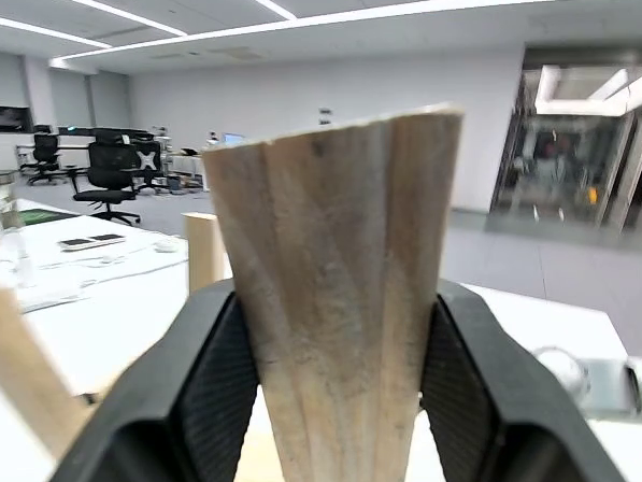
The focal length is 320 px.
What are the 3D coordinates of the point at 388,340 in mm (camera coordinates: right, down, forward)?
(15, 22, 71)

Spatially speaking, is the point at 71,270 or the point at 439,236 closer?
the point at 439,236

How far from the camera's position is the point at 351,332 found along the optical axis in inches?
2.76

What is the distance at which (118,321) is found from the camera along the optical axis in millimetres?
581

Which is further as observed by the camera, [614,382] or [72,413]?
[614,382]

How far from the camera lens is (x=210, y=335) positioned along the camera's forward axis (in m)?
0.063

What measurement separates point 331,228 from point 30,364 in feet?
0.578

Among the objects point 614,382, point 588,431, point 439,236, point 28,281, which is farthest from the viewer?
point 28,281

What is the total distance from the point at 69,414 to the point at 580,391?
39.9cm

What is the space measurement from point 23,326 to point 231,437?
0.484 ft

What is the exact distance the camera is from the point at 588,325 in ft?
1.939

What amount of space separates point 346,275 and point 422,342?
2.5 cm

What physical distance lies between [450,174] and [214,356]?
2.21 inches

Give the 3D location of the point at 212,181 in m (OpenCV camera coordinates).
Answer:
(-0.021, -0.011, 0.065)

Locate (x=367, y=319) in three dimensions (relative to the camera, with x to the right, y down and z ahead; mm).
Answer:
(10, 17, 69)

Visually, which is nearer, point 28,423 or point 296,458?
point 296,458

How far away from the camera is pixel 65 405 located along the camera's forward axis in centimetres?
16.7

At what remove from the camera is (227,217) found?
6.6 centimetres

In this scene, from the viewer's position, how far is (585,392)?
0.291m

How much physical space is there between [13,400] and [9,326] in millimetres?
36

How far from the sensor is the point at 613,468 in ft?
0.127

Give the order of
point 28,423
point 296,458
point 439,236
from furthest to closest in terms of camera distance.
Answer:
point 28,423 > point 296,458 > point 439,236

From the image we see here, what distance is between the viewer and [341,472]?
3.49 inches
